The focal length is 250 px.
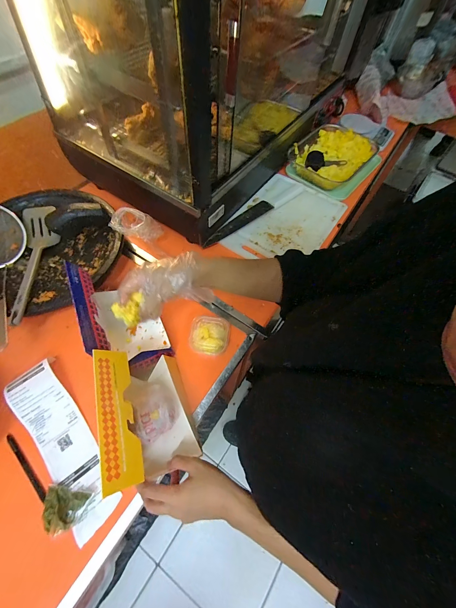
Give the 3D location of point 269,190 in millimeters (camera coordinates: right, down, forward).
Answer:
(119, -324, 723)

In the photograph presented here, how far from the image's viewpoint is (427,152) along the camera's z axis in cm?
208.9

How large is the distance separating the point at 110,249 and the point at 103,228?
7.0 cm

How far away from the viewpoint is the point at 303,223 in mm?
695

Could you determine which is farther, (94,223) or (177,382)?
(94,223)

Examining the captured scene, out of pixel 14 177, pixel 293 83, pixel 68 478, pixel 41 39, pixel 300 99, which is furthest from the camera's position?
pixel 300 99

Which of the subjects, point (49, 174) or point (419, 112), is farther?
point (419, 112)

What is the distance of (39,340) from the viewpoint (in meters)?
0.507

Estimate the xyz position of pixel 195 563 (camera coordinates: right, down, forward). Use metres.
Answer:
(-0.133, 1.058, 1.030)

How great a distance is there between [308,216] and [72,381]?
0.695 metres

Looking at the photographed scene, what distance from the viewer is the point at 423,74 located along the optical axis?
1.030m

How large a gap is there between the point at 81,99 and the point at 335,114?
0.791 metres

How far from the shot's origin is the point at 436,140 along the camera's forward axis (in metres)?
2.052

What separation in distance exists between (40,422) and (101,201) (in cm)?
50.2

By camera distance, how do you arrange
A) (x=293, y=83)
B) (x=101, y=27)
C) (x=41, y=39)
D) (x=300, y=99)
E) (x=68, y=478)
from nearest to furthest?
(x=68, y=478) → (x=101, y=27) → (x=41, y=39) → (x=293, y=83) → (x=300, y=99)

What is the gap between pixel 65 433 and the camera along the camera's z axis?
43.6 cm

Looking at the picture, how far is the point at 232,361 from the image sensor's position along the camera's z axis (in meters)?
0.509

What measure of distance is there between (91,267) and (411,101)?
53.57 inches

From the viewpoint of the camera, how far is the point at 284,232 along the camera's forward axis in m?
0.666

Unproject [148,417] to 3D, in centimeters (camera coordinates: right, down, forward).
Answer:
(-12.7, 18.2, 40.4)

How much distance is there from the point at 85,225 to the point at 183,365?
0.405 metres

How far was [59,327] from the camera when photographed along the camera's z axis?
520 millimetres

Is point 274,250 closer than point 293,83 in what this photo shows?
Yes
